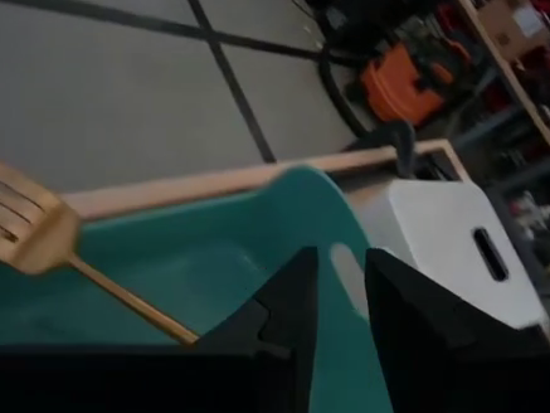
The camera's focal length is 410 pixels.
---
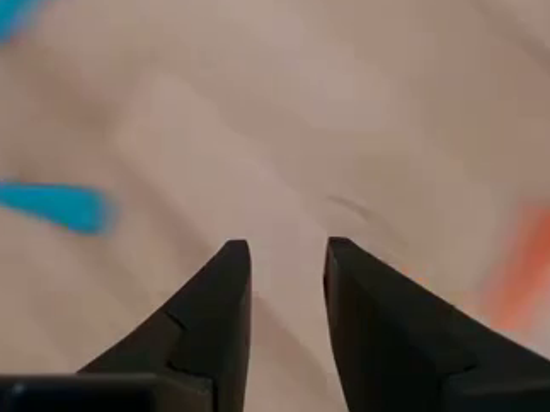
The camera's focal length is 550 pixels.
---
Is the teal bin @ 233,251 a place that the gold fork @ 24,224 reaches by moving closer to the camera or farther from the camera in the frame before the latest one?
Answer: farther
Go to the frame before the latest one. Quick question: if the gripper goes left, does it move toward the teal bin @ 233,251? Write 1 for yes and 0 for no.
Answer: 1
